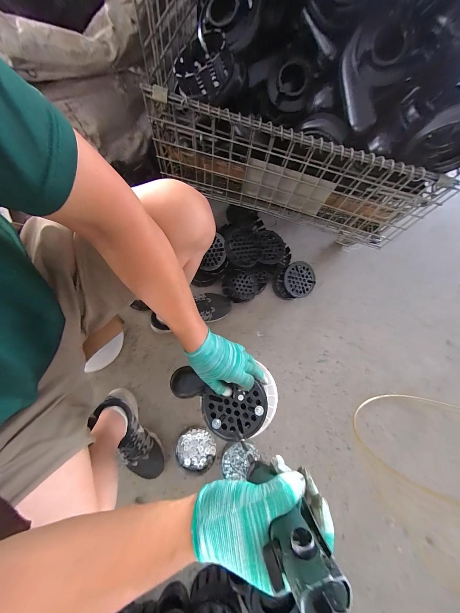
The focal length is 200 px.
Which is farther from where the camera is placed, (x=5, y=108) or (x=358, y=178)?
(x=358, y=178)

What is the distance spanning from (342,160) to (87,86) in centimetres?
73.4

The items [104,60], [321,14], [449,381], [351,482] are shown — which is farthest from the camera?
[449,381]

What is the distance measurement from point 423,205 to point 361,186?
184 mm

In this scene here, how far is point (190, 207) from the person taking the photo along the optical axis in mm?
306

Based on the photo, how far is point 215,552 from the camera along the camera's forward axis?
0.657 ft

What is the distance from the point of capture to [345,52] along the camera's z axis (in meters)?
0.46

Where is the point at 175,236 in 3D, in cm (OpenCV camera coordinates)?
(-8.2, -10.4, 30.5)

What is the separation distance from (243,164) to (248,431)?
25.98 inches

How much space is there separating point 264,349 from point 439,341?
675mm

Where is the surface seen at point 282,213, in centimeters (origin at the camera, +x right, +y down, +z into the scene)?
(18.5, -32.6, 70.9)

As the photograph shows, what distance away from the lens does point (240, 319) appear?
2.483 ft

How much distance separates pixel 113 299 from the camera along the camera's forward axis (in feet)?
1.28

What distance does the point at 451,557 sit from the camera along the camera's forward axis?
0.66 meters

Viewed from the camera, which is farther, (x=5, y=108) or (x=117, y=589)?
(x=117, y=589)

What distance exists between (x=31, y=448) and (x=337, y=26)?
37.30 inches

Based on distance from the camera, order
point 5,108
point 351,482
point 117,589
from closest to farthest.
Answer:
point 5,108 < point 117,589 < point 351,482

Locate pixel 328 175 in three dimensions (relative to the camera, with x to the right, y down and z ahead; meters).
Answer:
(0.256, -0.339, 0.525)

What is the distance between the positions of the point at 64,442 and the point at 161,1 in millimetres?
898

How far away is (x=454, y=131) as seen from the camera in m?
0.41

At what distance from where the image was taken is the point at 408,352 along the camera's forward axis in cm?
76.9

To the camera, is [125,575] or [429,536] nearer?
[125,575]

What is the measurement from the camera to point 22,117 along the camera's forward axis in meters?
0.15
